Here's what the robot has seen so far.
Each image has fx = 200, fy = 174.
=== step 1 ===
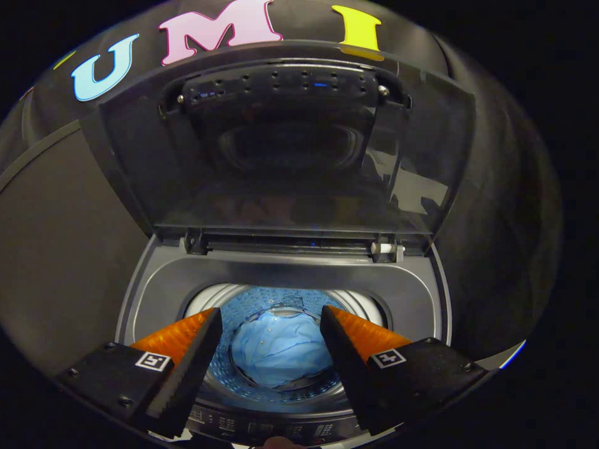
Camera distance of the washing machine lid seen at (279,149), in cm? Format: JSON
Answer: {"estimate_cm": 15.8}
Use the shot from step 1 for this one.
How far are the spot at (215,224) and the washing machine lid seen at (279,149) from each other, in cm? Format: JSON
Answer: {"estimate_cm": 12.0}
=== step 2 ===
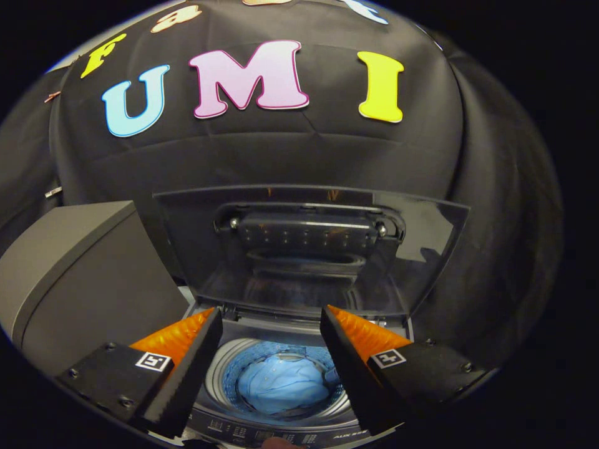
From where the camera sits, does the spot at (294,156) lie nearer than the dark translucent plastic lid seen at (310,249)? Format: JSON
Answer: {"estimate": false}
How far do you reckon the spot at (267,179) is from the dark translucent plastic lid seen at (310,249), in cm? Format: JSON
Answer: {"estimate_cm": 51.6}
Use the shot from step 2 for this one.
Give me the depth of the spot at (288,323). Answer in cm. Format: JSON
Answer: {"estimate_cm": 27.4}
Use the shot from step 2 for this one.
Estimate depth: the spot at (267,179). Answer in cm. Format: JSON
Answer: {"estimate_cm": 67.9}
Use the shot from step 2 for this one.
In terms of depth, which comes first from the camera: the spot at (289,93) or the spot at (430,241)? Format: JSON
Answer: {"estimate": "spot at (430,241)"}
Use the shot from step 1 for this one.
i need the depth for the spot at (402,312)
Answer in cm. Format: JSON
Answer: {"estimate_cm": 21.4}
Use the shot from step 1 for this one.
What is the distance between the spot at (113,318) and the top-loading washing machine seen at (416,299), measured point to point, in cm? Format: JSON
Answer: {"estimate_cm": 37.3}
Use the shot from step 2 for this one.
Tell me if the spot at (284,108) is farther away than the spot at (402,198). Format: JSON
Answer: {"estimate": true}
